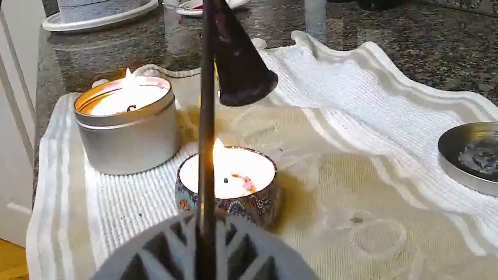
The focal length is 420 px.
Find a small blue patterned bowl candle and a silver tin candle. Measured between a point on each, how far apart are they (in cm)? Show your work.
Small blue patterned bowl candle: at (255, 169), depth ≈ 25.7 cm
Silver tin candle: at (125, 118), depth ≈ 30.0 cm
Offset across the image ≈ 9.3 cm
Depth offset = 30.0 - 25.7 = 4.3 cm
Straight-line distance = √(offset across the image² + depth offset²) = √(9.3² + 4.3²) = 10.2 cm
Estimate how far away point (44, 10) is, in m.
1.042
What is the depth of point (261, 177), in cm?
24.8
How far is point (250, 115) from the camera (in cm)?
36.7
